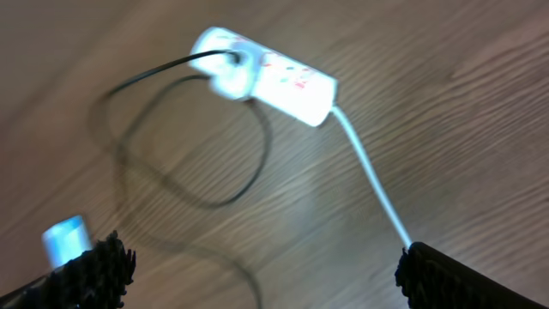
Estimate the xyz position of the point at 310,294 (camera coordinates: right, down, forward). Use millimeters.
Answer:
(56, 202, 395)

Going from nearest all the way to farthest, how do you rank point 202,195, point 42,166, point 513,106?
point 513,106, point 202,195, point 42,166

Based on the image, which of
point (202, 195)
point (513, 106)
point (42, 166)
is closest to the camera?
point (513, 106)

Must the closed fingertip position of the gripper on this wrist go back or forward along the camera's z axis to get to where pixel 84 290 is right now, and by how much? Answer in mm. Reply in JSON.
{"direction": "back", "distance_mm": 24}

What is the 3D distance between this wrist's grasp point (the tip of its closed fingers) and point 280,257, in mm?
332

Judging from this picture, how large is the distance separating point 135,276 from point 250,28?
441 mm

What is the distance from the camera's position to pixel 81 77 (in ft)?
1.59

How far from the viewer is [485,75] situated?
1.119ft

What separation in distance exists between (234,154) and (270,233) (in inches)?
5.04

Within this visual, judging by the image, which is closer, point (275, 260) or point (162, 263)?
point (275, 260)

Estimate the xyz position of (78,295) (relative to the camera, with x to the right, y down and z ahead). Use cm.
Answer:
(-4.8, 3.5, 6.8)

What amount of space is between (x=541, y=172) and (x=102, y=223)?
2.099 feet

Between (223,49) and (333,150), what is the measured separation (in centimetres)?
21.0

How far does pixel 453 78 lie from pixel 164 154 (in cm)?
42.6

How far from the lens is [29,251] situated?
0.52 meters

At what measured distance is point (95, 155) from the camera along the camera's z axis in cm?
48.0

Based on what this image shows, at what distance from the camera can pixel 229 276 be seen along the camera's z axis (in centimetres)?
42.4

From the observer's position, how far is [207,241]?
0.43 metres

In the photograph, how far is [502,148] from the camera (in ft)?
1.11

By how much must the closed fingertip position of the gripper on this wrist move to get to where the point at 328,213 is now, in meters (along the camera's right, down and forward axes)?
(0.080, 0.049, 0.293)

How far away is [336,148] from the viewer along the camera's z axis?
0.38 m

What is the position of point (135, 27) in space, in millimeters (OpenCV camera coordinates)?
(-226, -208, 459)

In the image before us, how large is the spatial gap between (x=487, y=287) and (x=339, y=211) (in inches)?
12.90

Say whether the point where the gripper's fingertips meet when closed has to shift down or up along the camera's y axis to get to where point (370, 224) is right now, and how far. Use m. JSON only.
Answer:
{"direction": "down", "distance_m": 0.061}

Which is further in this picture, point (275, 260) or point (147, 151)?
point (147, 151)

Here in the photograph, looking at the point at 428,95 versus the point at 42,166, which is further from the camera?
the point at 42,166

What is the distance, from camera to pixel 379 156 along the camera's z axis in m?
0.37
